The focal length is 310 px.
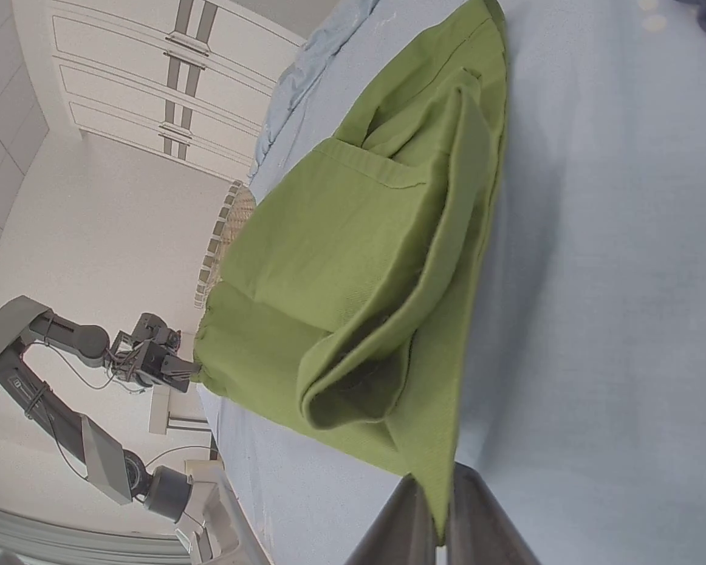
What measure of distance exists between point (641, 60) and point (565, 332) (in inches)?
4.11

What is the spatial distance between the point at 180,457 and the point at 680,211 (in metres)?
4.036

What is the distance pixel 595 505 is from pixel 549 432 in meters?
0.024

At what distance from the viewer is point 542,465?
0.070 m

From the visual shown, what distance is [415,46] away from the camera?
192 mm

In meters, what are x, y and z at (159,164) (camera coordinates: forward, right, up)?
(2.345, -1.569, 0.934)

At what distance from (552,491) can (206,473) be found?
596 mm

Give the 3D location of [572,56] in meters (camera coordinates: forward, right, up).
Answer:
(0.097, 0.087, 0.101)

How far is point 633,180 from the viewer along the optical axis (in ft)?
0.220

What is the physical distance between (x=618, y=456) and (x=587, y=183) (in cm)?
8.3

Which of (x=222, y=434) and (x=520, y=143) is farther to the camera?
(x=222, y=434)

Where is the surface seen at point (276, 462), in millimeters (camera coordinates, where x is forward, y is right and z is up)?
(250, -72, -152)

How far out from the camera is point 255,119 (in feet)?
5.927

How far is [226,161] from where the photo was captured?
2282 millimetres

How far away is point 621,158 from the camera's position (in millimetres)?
72

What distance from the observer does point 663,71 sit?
0.198 feet

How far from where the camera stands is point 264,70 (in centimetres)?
143.8

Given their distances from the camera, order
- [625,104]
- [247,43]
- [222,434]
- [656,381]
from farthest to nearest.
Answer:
1. [247,43]
2. [222,434]
3. [625,104]
4. [656,381]

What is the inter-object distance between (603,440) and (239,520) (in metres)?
0.455

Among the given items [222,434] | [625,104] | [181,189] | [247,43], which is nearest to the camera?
[625,104]

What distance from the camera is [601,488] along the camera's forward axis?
53 millimetres

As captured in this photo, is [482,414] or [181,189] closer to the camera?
[482,414]

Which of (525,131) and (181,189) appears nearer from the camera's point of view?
(525,131)
